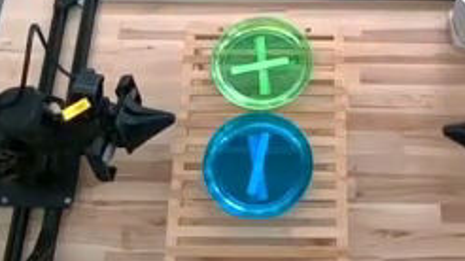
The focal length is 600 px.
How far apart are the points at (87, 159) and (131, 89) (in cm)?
17.6
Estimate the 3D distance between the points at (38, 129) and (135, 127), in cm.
12.5
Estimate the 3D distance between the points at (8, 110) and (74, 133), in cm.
9.4
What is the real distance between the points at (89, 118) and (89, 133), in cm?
2.4
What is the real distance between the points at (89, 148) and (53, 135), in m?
0.10
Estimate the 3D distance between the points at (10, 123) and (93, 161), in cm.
11.5
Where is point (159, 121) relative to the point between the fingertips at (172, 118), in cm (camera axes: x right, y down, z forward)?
-1.7, 0.5, -0.8
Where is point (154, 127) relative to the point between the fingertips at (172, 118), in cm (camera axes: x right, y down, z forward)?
-2.5, 1.3, -0.5
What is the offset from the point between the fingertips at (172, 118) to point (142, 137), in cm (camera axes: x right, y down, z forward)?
-4.2, 2.6, -0.2
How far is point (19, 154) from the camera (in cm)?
87.2
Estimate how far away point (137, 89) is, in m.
0.93
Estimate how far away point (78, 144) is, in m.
0.84
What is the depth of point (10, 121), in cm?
76.8
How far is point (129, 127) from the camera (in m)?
0.84
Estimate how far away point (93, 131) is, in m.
0.83
